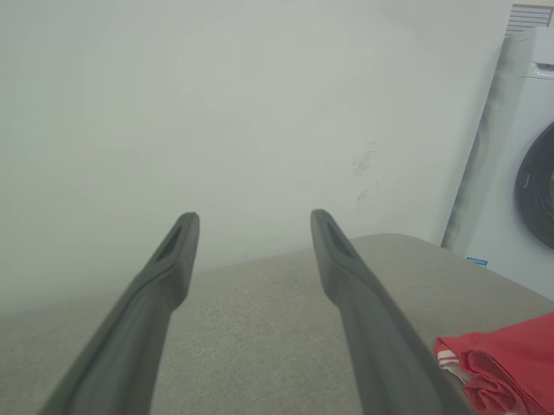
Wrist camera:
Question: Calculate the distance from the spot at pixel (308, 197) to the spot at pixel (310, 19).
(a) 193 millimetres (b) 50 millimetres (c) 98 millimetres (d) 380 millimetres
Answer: d

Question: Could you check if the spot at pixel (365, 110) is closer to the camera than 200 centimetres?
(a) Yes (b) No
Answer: a

